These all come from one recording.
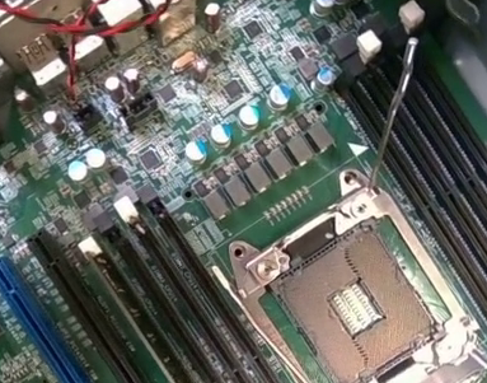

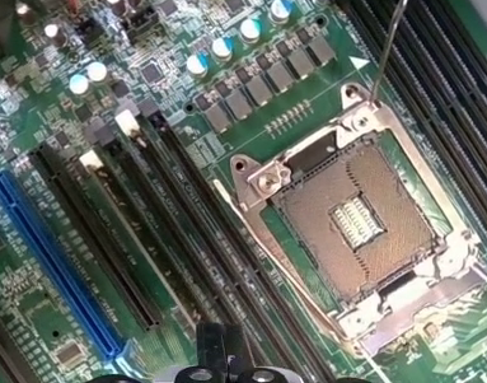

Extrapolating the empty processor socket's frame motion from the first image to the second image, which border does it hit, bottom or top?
Top

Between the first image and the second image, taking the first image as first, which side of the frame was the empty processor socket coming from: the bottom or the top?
The bottom

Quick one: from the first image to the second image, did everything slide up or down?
Up

